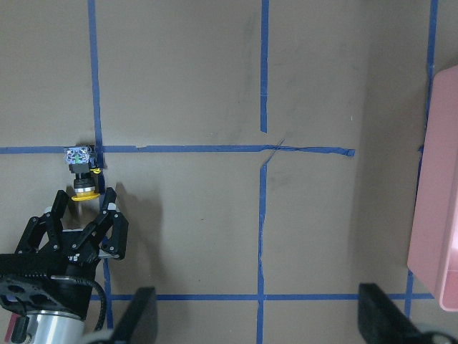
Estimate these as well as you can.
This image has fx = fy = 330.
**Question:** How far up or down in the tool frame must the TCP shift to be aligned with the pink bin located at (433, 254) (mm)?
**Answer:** down 80

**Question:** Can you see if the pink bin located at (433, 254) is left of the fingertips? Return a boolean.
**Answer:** False

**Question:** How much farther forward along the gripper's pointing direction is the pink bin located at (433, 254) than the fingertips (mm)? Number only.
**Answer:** 277

